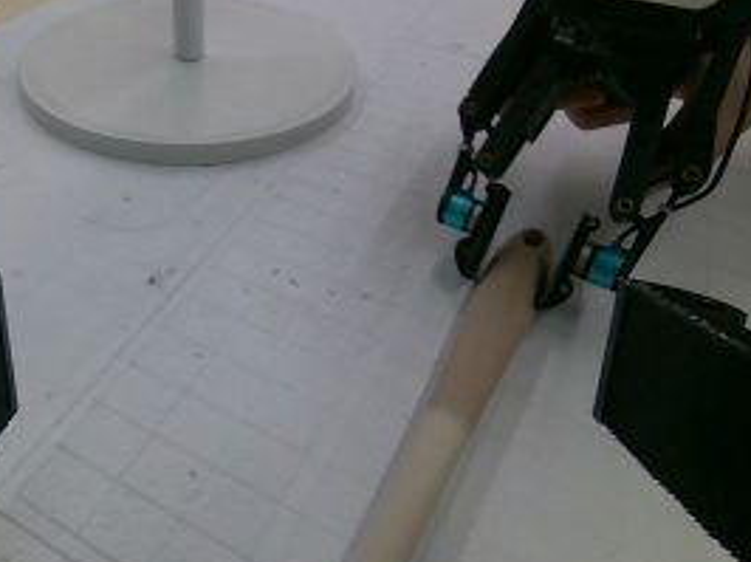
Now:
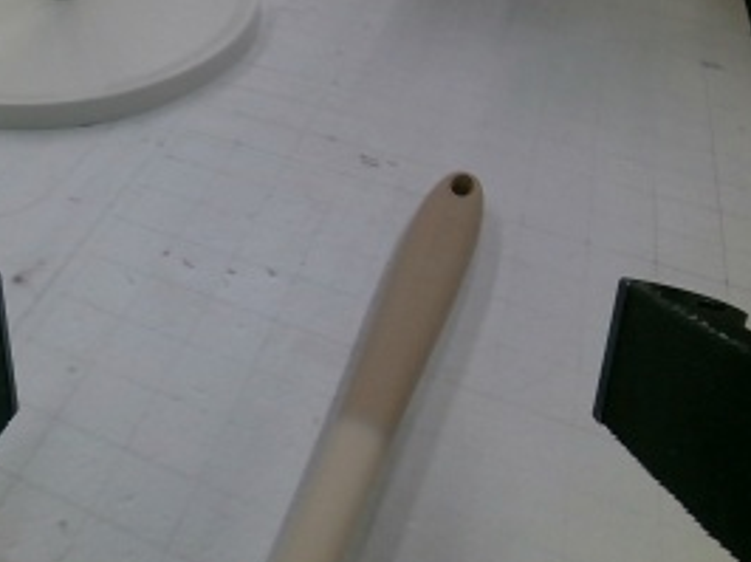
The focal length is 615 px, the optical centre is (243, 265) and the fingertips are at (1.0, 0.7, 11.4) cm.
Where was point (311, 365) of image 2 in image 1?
[400, 373]
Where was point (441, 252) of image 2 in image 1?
[516, 289]
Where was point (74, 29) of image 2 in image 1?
[198, 87]
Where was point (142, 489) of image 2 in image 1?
[258, 454]
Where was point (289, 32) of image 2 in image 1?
[379, 104]
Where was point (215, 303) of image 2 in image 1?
[318, 316]
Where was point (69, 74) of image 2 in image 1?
[195, 122]
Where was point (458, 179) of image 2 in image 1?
[530, 234]
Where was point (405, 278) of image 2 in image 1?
[484, 307]
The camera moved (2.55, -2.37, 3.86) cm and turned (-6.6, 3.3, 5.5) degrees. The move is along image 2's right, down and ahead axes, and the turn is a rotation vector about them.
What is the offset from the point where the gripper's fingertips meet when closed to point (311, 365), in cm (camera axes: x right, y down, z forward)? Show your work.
Match in image 1: (400, 373)
Lens distortion: small
Without the rotation = (400, 373) rotated by (6.6, -3.3, -5.5) degrees = (367, 287)
Disparity in y = 287 - 365 = -78 px
Pixels from centre = 287 - 265 = 22 px
Depth = (focal length * move down - pixels from centre * move ahead) / disparity = (615 * (-2.37) - 22 * 3.86) / (-78) = (-1457.55 - 84.92) / (-78) = -1542.47 / (-78) = 19.8 cm
Right of the camera = (x - centre x) * depth / focal length = (311 - 243) * 19.8 / 615 = 2.2 cm
Down from the camera = (y - centre y) * depth / focal length = (365 - 265) * 19.8 / 615 = 3.2 cm
From the fingertips = (right, down, depth) - fingertips = (2.2, 3.2, 19.8) - (1.0, 0.7, 11.4) = (1.2, 2.5, 8.4) cm
Between the fingers? no
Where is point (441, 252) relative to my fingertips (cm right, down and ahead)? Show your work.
Match in image 1: (516, 289)
Lens distortion: small
Without the rotation = (516, 289) rotated by (6.6, -3.3, -5.5) degrees = (473, 194)
Disparity in y = 194 - 252 = -58 px
Pixels from centre = 194 - 265 = -71 px
Depth = (focal length * move down - pixels from centre * move ahead) / disparity = (615 * (-2.37) - (-71) * 3.86) / (-58) = (-1457.55 - (-274.06)) / (-58) = -1183.49 / (-58) = 20.4 cm
Right of the camera = (x - centre x) * depth / focal length = (441 - 243) * 20.4 / 615 = 6.6 cm
Down from the camera = (y - centre y) * depth / focal length = (252 - 265) * 20.4 / 615 = -0.4 cm
From the fingertips = (right, down, depth) - fingertips = (6.6, -0.4, 20.4) - (1.0, 0.7, 11.4) = (5.6, -1.1, 9.0) cm
Between the fingers? no
